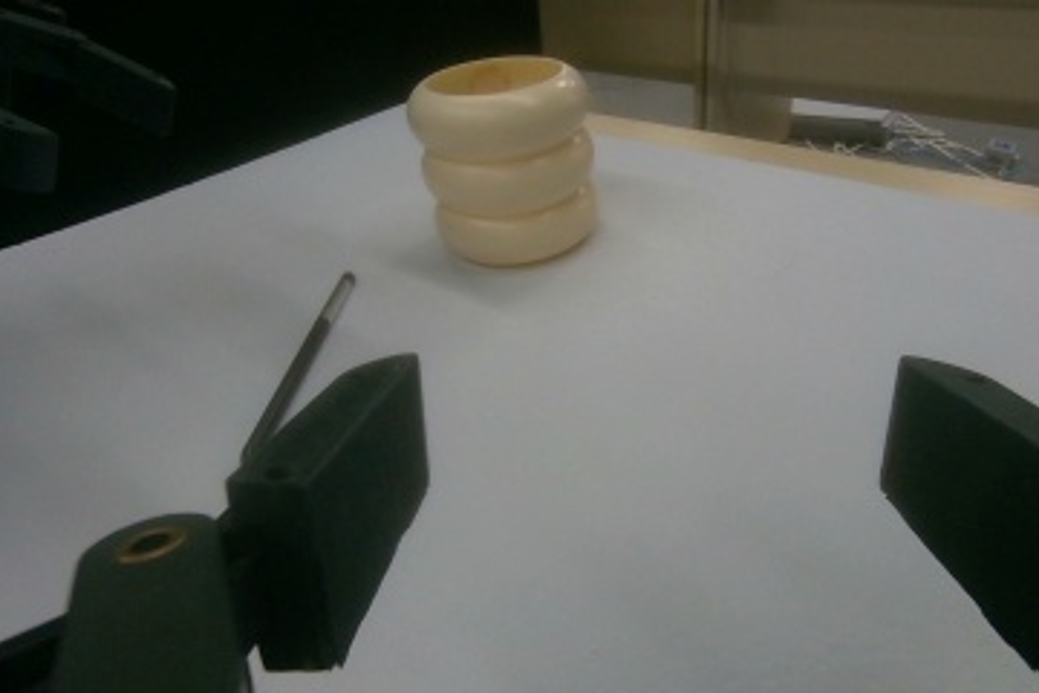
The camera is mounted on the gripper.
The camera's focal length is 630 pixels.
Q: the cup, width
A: ~0.097 m.
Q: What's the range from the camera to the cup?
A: ~0.320 m.
